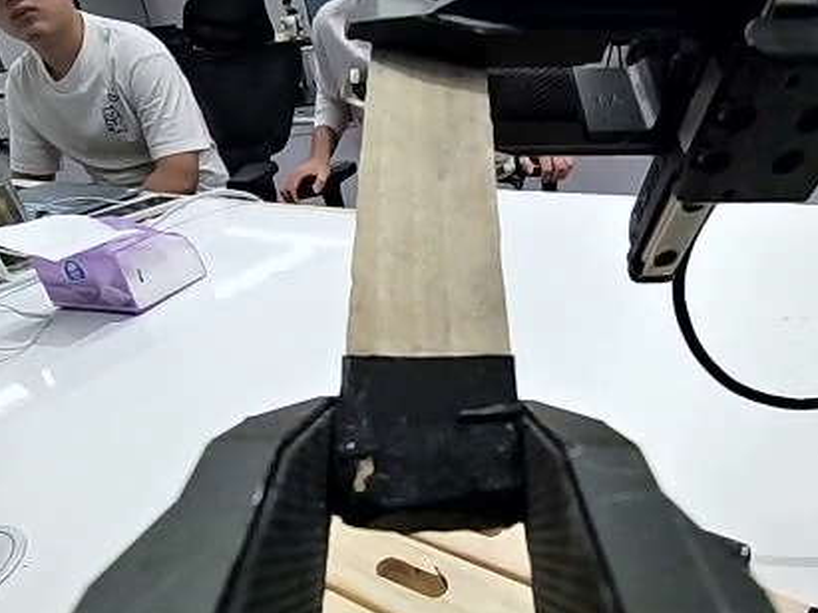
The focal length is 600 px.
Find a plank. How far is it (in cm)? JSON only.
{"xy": [426, 301], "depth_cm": 10.8}
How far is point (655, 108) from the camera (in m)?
0.166
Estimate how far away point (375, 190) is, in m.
0.122
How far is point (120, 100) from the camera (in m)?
1.361
